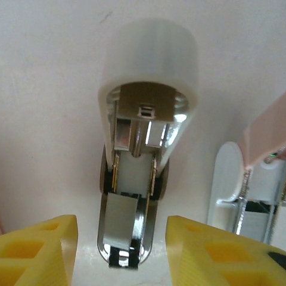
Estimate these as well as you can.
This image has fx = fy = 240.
The stapler located at (144, 89) is the target. How far do I shift sideways and vertically to align?
=> right by 4 mm, up by 59 mm
